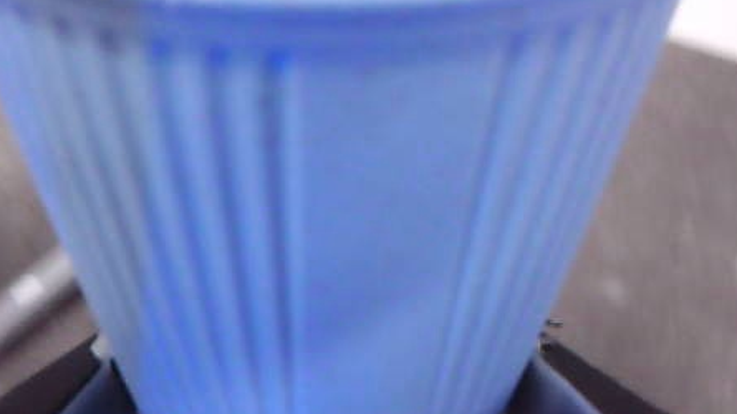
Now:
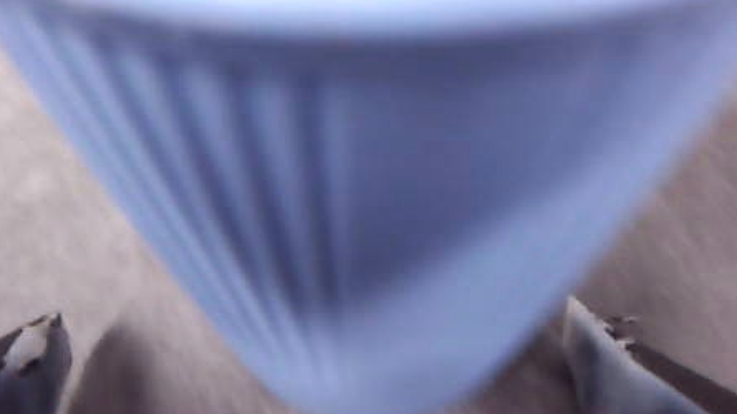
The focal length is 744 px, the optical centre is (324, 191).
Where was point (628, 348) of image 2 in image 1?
on the gripper
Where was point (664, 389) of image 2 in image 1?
on the gripper
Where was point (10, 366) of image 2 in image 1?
on the gripper
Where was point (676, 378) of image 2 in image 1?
on the gripper
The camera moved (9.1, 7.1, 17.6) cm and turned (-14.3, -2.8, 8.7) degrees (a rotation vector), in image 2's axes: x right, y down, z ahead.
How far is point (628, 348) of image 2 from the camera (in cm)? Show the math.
Match in image 1: it moves with the camera, so can't triangulate
Depth by eye: about 11.7 cm
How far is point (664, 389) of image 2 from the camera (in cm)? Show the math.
Match in image 1: it moves with the camera, so can't triangulate
Depth by eye: about 10.5 cm
